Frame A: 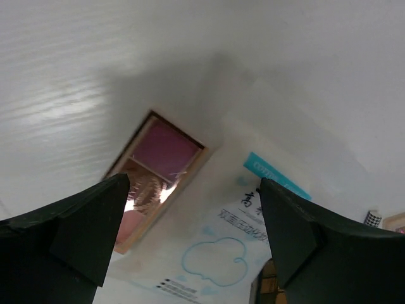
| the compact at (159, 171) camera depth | 17 cm |
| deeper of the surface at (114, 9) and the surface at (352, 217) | the surface at (352, 217) |
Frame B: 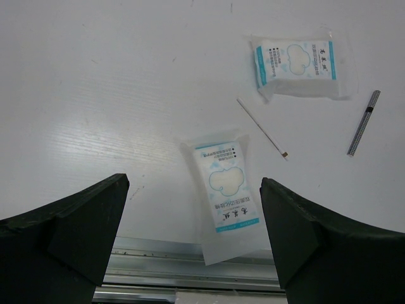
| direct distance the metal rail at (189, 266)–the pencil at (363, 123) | 37 cm |
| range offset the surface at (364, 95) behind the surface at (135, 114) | 7 cm |
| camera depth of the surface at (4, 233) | 6 cm |
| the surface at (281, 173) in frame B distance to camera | 39 cm |
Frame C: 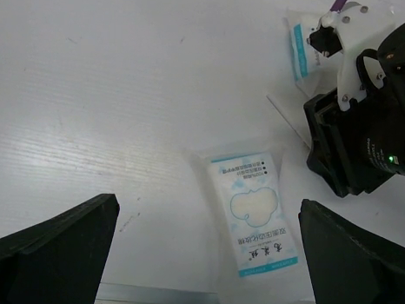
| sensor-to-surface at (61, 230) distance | 10 cm |
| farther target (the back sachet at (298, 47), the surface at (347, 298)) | the back sachet at (298, 47) |
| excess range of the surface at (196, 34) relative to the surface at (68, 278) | 29 cm |
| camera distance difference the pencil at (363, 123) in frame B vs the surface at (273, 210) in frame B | 30 cm |
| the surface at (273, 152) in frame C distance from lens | 39 cm |
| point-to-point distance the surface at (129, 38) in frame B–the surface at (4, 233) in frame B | 37 cm |
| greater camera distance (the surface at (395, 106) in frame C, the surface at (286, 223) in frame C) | the surface at (286, 223) in frame C |
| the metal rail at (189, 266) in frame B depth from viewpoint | 37 cm |
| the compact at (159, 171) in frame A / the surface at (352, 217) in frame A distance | 18 cm |
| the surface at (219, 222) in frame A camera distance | 15 cm |
